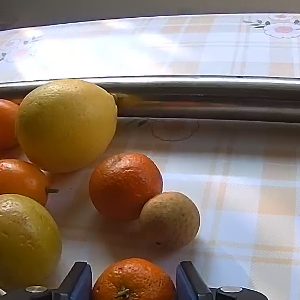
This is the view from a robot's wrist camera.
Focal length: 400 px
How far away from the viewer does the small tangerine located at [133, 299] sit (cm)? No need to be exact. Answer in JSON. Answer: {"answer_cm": 13}
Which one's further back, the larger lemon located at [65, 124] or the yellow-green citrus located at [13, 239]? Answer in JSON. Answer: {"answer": "larger lemon"}
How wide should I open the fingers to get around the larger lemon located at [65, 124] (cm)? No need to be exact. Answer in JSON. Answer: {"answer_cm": 6}
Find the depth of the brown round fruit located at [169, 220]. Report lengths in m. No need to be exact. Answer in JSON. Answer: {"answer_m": 0.18}
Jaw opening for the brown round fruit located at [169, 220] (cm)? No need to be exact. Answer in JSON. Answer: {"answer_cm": 3}
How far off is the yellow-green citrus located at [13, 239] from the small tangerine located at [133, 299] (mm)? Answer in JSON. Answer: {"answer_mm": 71}
